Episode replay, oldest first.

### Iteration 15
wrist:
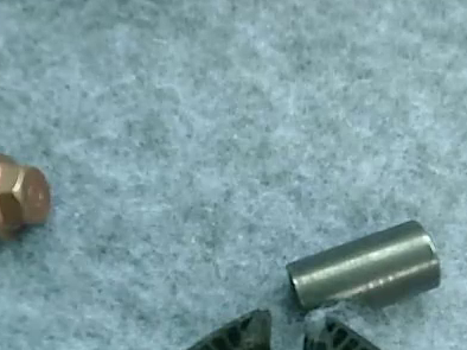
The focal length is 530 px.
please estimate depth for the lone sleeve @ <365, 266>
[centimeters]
12.6
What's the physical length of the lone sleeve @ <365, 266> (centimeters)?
3.5

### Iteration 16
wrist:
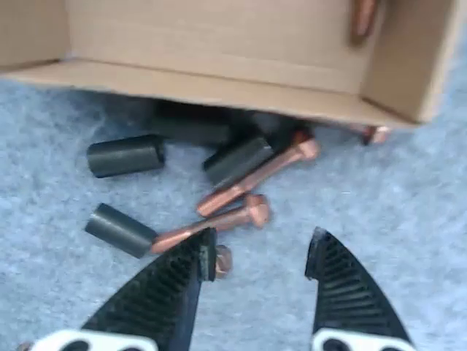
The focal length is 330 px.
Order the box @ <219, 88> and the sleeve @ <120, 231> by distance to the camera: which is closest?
box
